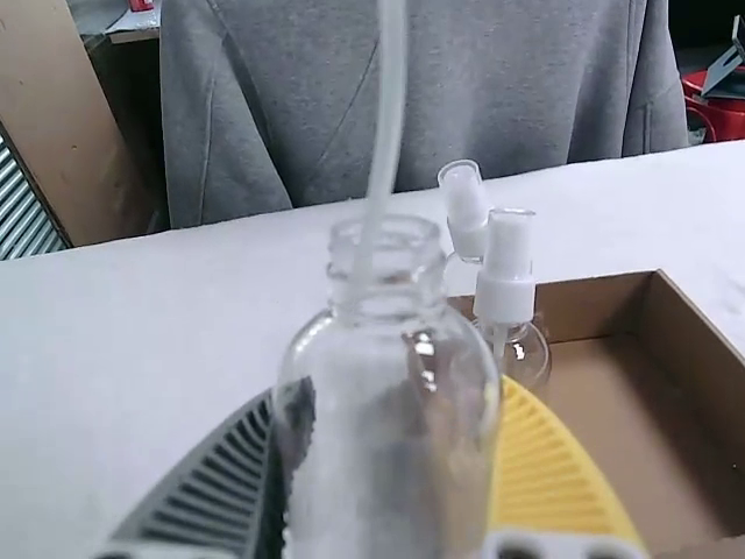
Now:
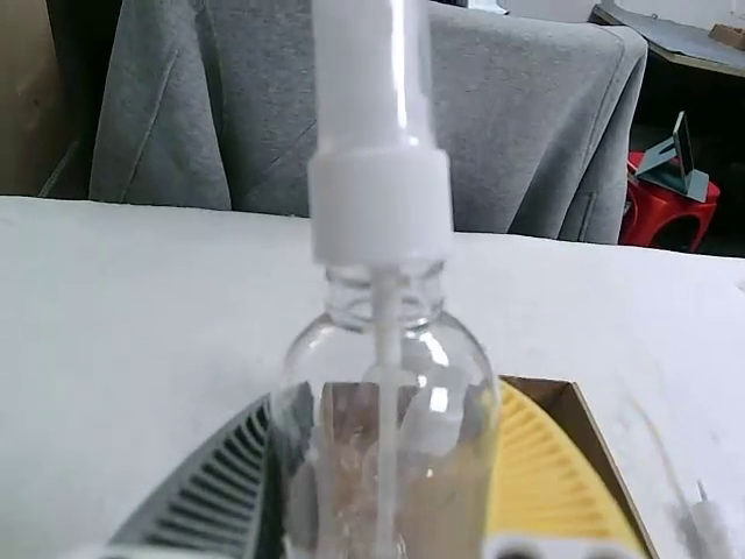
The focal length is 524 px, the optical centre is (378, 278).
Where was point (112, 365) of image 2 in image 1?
[214, 352]
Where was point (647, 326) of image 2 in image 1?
[731, 210]
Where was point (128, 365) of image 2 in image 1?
[228, 350]
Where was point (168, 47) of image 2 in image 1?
[205, 79]
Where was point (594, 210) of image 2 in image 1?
[652, 122]
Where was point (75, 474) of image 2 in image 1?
hidden
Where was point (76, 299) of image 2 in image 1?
[174, 308]
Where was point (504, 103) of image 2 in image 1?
[527, 36]
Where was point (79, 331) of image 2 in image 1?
[182, 332]
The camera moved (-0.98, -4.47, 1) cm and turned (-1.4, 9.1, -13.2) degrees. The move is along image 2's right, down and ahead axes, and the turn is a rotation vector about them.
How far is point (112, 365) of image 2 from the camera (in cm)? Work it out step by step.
Match in image 1: (214, 352)
Lens distortion: small
With the camera's turn undone = (214, 352) rotated by (1.4, -9.1, 13.2) degrees = (106, 292)
Parallax in y = 292 − 365 = -73 px
Pixels from centre = 292 − 278 = 14 px
Depth = (focal length × move down − pixels from centre × move ahead) ÷ parallax = (524 × (-4.47) − 14 × 1) ÷ (-73) = (-2342.28 − 14) ÷ (-73) = -2356.28 ÷ (-73) = 32.3 cm
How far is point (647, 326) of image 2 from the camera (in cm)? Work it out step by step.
Match in image 1: (731, 210)
Lens distortion: small
With the camera's turn undone = (731, 210) rotated by (1.4, -9.1, 13.2) degrees = (629, 270)
Parallax in y = 270 − 326 = -56 px
Pixels from centre = 270 − 278 = -8 px
Depth = (focal length × move down − pixels from centre × move ahead) ÷ parallax = (524 × (-4.47) − (-8) × 1) ÷ (-56) = (-2342.28 − (-8)) ÷ (-56) = -2334.28 ÷ (-56) = 41.7 cm
